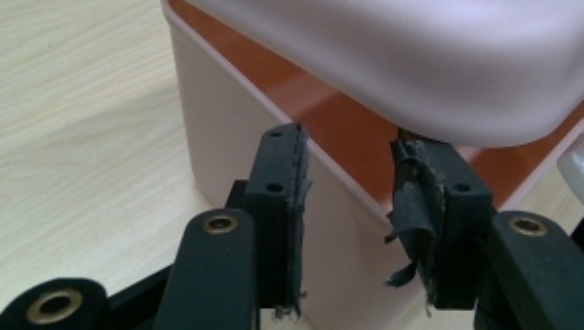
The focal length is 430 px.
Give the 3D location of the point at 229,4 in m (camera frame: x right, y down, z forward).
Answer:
(-0.020, -0.052, 0.135)

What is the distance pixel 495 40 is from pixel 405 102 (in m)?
0.02

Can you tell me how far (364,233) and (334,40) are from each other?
0.179 ft

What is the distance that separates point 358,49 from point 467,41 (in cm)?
2.4

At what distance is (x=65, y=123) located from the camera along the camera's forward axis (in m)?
0.29

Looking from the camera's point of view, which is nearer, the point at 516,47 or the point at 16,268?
the point at 516,47

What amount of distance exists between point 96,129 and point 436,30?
0.853ft

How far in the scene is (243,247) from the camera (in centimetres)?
6.7

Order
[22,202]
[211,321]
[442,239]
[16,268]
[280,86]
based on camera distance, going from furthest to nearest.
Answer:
[280,86] → [22,202] → [16,268] → [442,239] → [211,321]

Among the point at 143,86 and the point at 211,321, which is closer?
the point at 211,321

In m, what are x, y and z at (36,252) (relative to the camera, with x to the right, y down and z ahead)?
(-0.134, 0.046, 0.233)

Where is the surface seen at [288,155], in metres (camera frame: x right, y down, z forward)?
(-0.001, -0.002, 0.091)

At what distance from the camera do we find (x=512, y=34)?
76mm

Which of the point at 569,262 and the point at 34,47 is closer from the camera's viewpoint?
the point at 569,262

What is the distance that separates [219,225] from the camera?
0.07 meters

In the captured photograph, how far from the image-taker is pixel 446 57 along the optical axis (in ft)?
0.26

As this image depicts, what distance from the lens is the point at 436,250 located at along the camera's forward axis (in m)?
0.08

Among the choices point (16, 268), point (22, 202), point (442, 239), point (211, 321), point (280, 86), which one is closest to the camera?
point (211, 321)

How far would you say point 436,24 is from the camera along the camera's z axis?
0.08m

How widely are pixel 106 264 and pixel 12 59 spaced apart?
191mm

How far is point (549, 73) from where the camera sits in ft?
0.26

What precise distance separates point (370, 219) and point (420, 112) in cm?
3.5

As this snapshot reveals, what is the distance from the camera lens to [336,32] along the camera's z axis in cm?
9.4
